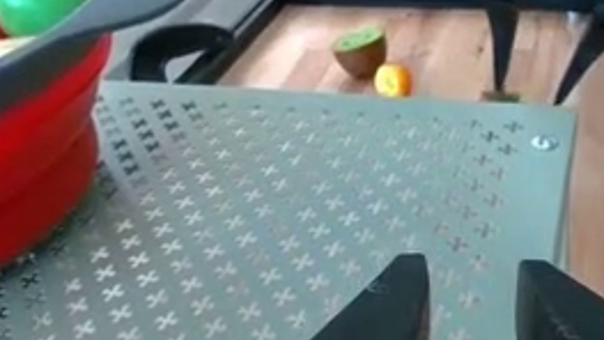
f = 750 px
Q: So how far away from us is the spot at (x=226, y=189) in this picture? Tell me briefly.
A: I'd say 28.2 cm.
Q: The spot at (x=467, y=217) vs the spot at (x=453, y=134): is the first one farther from the camera? True or false?
A: False.
Q: what depth is the spot at (x=577, y=198) at
Tell me briefly.
A: The spot at (x=577, y=198) sits about 47.8 cm away.
Q: Which of the spot at (x=334, y=127) or the spot at (x=207, y=256) is the shorter distance from the camera? Tell me briefly.
A: The spot at (x=207, y=256) is nearer the lens.
